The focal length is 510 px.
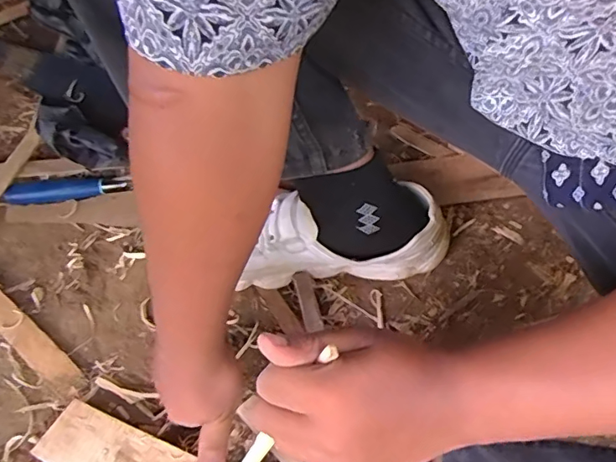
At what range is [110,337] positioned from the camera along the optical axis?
0.545 m

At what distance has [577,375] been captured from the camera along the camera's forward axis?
24.8cm

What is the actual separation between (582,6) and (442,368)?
0.191 meters

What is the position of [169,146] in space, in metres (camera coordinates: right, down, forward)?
(-0.065, -0.040, 0.242)

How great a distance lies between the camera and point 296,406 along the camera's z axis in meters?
0.287

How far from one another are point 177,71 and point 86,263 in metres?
0.436

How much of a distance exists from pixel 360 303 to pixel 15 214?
41.9 centimetres

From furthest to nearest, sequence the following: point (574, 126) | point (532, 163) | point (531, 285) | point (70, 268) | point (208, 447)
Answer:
1. point (70, 268)
2. point (531, 285)
3. point (208, 447)
4. point (532, 163)
5. point (574, 126)

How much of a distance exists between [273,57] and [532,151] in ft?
0.649

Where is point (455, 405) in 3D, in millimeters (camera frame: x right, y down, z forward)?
(84, 99, 287)

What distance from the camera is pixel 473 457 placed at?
315 millimetres

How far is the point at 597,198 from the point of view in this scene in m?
0.298

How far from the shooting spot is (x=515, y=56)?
23.1 centimetres

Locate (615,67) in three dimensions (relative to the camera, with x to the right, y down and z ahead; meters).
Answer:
(0.135, -0.072, 0.220)

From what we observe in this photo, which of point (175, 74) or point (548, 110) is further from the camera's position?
point (548, 110)

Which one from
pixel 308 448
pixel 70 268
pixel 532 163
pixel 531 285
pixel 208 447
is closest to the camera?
pixel 308 448

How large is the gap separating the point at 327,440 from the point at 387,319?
26.2 centimetres

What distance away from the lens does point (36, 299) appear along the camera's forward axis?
1.871 feet

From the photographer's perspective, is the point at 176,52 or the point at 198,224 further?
the point at 198,224

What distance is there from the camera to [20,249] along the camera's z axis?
1.969 feet

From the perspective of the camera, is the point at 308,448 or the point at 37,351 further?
the point at 37,351

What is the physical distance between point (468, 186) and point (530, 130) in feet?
0.981

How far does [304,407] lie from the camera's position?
11.22 inches
